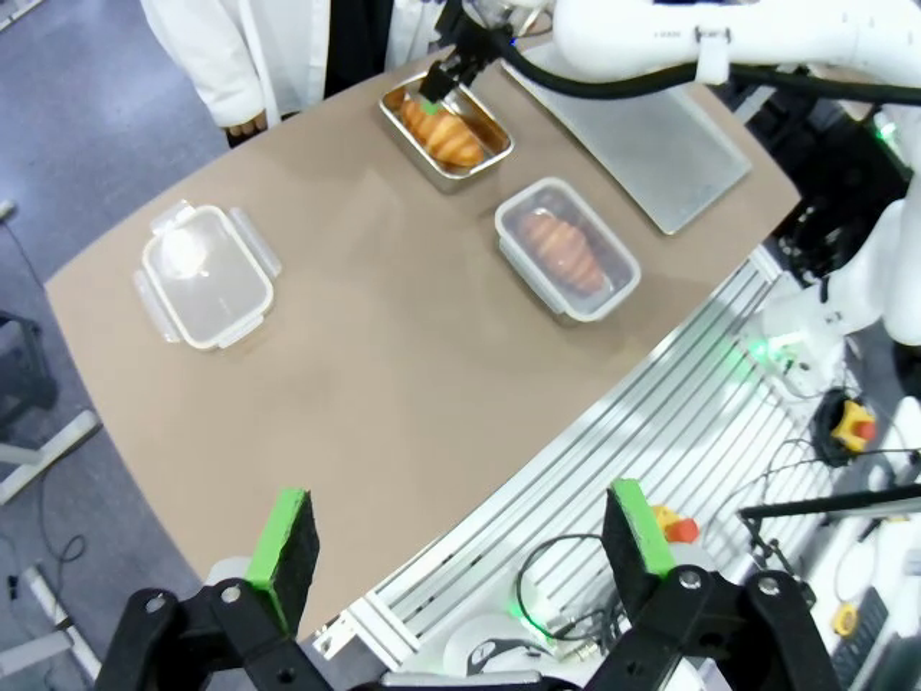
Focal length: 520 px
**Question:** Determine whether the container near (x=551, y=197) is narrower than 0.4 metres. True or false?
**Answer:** True.

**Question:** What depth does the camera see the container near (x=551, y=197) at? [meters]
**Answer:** 0.699 metres.

